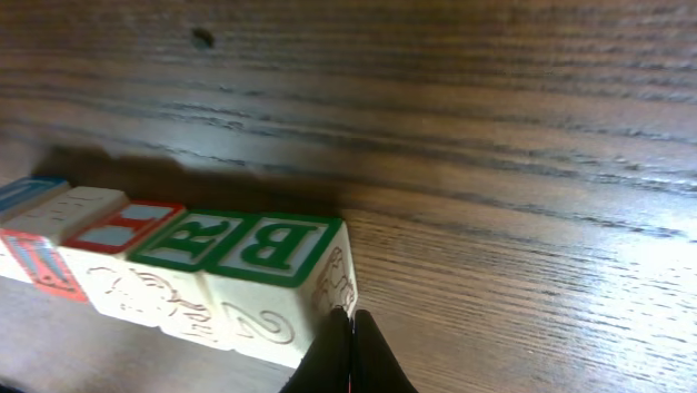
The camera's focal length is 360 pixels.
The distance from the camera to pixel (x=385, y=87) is eight centimetres.
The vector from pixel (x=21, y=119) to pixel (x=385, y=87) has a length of fifteen centimetres.
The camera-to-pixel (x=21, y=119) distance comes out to fourteen centimetres.
